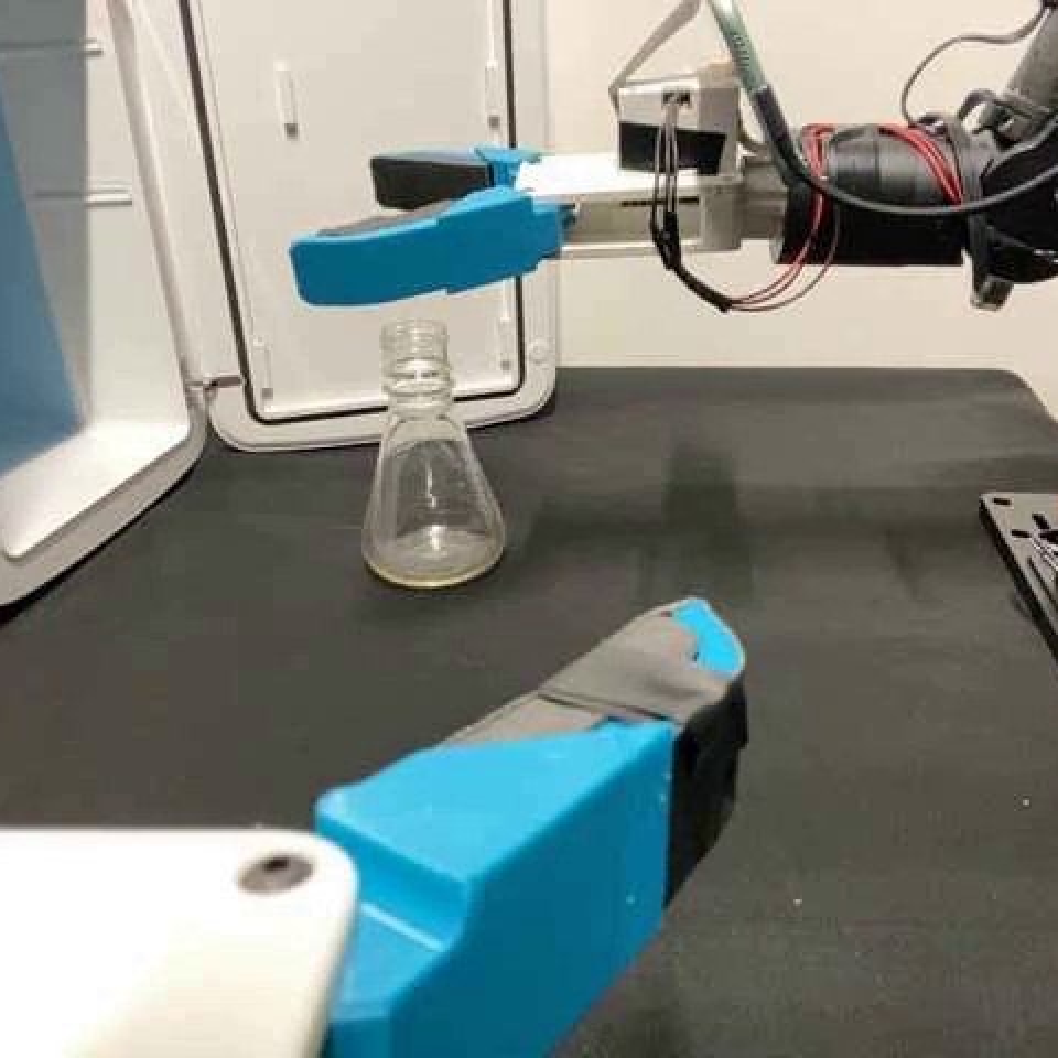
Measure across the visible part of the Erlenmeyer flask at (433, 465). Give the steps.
Actual size ≈ 14.0 cm
Endpoints: (433, 322), (433, 587)
Size in the image = 587 − 322 = 265 px
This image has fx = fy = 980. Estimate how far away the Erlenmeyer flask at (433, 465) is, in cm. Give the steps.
Distance = focal length × actual size ÷ size in the image = 980 × 14.0 ÷ 265 = 51.8 cm
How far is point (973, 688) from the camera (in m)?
0.436
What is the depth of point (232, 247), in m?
0.688
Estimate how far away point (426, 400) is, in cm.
51.8
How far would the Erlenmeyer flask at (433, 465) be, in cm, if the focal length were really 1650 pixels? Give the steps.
Distance = focal length × actual size ÷ size in the image = 1650 × 14.0 ÷ 265 = 87.2 cm
